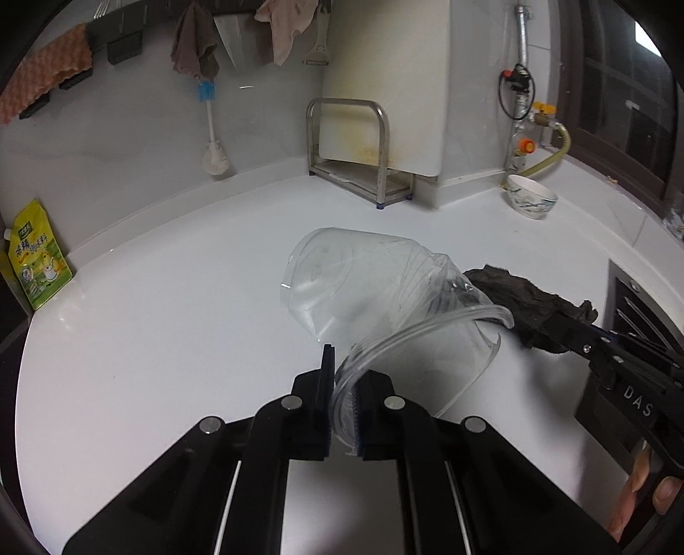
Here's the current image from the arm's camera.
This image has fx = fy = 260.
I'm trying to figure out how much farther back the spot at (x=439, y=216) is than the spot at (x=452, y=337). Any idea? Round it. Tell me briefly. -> Around 24 centimeters deeper.
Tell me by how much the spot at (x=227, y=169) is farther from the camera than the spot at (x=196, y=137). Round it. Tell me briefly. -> 7 centimeters more distance.
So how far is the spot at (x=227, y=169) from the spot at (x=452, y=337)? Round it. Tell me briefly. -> About 47 centimeters apart.
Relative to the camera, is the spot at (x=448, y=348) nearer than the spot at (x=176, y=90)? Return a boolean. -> true
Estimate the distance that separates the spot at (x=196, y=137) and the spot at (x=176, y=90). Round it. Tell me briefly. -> I get 10 centimeters.
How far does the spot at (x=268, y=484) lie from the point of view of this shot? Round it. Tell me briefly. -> The camera is 5 centimeters from the spot at (x=268, y=484).
